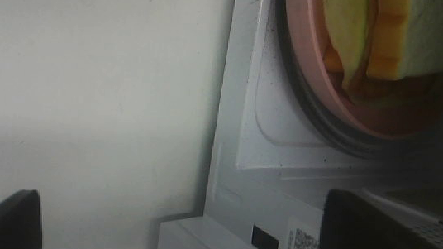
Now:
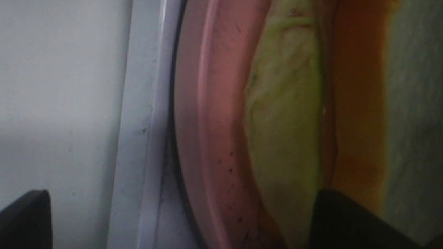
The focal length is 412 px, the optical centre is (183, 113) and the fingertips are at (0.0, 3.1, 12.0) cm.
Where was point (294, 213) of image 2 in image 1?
[350, 50]
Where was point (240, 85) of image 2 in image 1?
out of view
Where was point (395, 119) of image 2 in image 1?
out of view
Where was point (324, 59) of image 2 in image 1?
out of view
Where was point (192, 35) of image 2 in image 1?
out of view
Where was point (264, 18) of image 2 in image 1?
out of view
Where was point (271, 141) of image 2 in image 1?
[338, 4]
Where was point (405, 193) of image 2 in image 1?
[420, 31]
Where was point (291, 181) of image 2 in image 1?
[348, 30]
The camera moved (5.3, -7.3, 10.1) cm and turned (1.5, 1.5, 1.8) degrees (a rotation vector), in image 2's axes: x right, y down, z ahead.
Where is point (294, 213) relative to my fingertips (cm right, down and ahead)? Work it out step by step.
Same point in image 1: (350, 50)
Lens distortion: small
Corrected for the turn = (350, 50) rotated by (-1.5, -1.5, -1.8) degrees = (335, 57)
Disparity in y = 57 - 213 = -156 px
Pixels from centre = 57 - 113 = -56 px
Depth = (focal length * move down - pixels from centre * move ahead) / disparity = (412 * (-7.3) - (-56) * 10.1) / (-156) = (-3007.6 - (-565.6)) / (-156) = -2442 / (-156) = 15.7 cm
Right of the camera = (x - centre x) * depth / focal length = (294 - 183) * 15.7 / 412 = 4.2 cm
Down from the camera = (y - centre y) * depth / focal length = (213 - 113) * 15.7 / 412 = 3.8 cm
Offset = (right, down, depth) - fingertips = (4.2, 3.8, 15.7) - (0.0, 3.1, 12.0) = (4.2, 0.7, 3.7) cm
Between the fingers? no
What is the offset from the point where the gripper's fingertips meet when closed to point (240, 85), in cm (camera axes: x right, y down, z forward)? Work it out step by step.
Same point in image 1: out of view, so can't triangulate
Estimated depth ~ 16.2 cm
Right of the camera = (x - centre x) * depth / focal length = (240 - 183) * 16.2 / 412 = 2.2 cm
Down from the camera = (y - centre y) * depth / focal length = (85 - 113) * 16.2 / 412 = -1.1 cm
Offset = (right, down, depth) - fingertips = (2.2, -1.1, 16.2) - (0.0, 3.1, 12.0) = (2.2, -4.2, 4.2) cm
Between the fingers? no
